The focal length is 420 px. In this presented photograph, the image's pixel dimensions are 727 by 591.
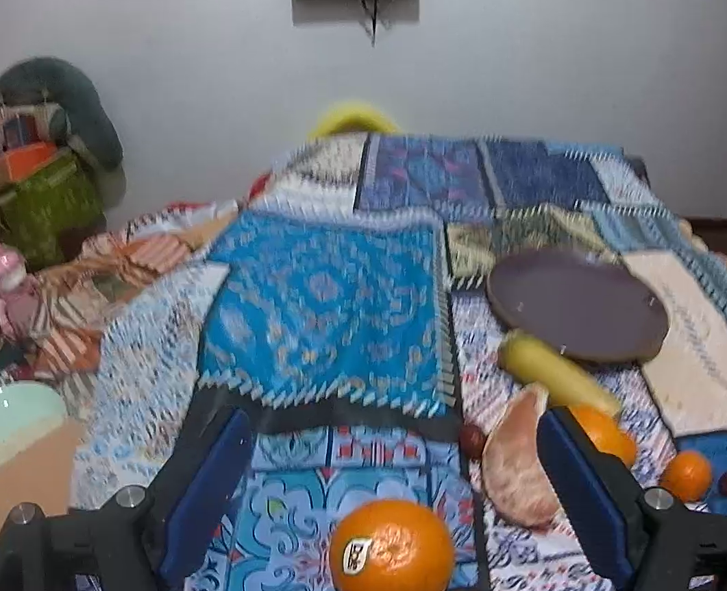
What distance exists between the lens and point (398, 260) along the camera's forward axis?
468mm

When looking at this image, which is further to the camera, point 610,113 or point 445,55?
point 610,113

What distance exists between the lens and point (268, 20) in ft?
3.726

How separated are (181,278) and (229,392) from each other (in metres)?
0.143

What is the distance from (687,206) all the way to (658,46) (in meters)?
0.855

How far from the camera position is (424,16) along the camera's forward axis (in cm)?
115.8

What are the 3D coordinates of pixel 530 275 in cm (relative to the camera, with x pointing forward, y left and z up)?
(42.4, -17.6, 2.2)

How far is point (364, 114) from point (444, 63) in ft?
1.081

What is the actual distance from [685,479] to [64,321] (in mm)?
829

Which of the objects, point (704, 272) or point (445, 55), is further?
point (445, 55)

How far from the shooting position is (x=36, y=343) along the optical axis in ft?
1.901

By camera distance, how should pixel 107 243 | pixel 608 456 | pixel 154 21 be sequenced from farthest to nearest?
pixel 154 21 > pixel 107 243 > pixel 608 456

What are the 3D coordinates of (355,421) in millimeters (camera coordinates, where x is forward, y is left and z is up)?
(281, 6, -87)

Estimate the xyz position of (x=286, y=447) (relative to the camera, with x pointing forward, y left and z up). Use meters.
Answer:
(0.286, 0.056, -0.108)

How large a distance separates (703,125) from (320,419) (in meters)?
2.107

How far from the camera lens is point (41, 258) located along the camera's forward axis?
1.054 metres

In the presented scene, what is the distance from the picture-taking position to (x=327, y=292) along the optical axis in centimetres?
39.7

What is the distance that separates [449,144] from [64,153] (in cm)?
128.0

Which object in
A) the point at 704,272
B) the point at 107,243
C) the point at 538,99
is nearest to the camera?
the point at 704,272

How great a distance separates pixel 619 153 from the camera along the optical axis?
0.702m

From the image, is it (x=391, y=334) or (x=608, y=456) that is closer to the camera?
(x=608, y=456)

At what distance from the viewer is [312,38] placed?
1.185 m

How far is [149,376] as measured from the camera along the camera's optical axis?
32.4cm
